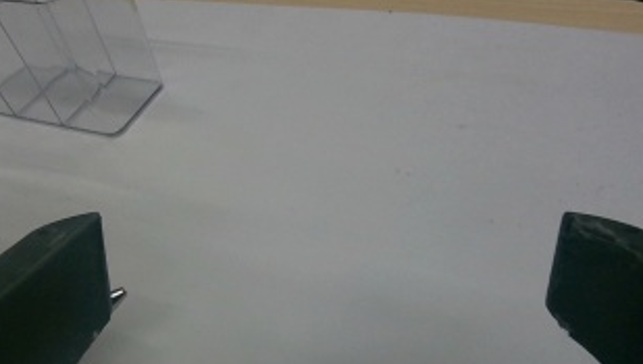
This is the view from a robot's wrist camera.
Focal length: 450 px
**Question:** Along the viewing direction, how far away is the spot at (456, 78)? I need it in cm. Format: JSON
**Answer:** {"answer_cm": 29.5}

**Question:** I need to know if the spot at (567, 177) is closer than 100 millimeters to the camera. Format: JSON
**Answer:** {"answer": false}

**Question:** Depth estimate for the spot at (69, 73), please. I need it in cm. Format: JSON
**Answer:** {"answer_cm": 23.8}

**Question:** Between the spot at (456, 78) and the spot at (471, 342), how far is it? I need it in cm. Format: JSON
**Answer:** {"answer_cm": 17.4}

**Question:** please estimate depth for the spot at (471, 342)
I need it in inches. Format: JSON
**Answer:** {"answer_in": 7.0}

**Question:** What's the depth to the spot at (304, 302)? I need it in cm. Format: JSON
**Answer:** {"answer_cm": 19.2}

